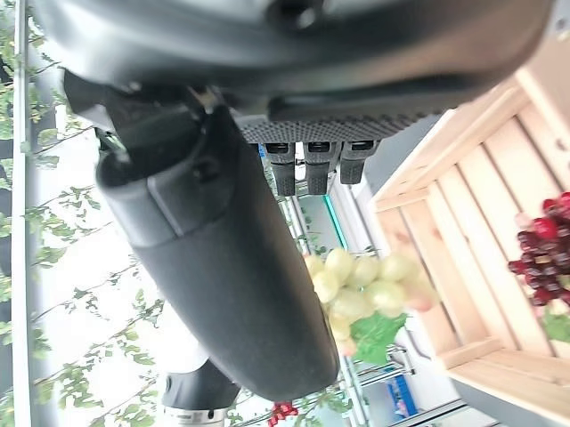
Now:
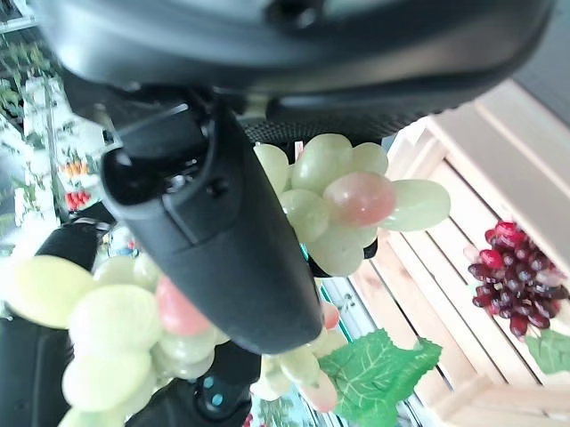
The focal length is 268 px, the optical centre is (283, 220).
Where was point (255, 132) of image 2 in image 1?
on the gripper
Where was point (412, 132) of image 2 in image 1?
hidden
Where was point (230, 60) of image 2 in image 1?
on the gripper
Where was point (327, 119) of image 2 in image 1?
on the gripper
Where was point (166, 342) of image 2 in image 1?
hidden
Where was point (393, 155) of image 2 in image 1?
hidden
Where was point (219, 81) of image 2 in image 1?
on the gripper
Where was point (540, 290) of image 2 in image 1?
out of view
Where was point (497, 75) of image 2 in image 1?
on the gripper
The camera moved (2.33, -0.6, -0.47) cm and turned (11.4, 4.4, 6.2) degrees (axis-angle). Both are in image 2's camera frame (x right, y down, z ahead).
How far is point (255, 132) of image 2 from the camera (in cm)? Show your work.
Match in image 1: it moves with the camera, so can't triangulate
Depth by eye ~ 8.6 cm
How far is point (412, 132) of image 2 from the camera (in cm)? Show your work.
Match in image 1: hidden, so can't triangulate
Depth by eye ~ 29.3 cm
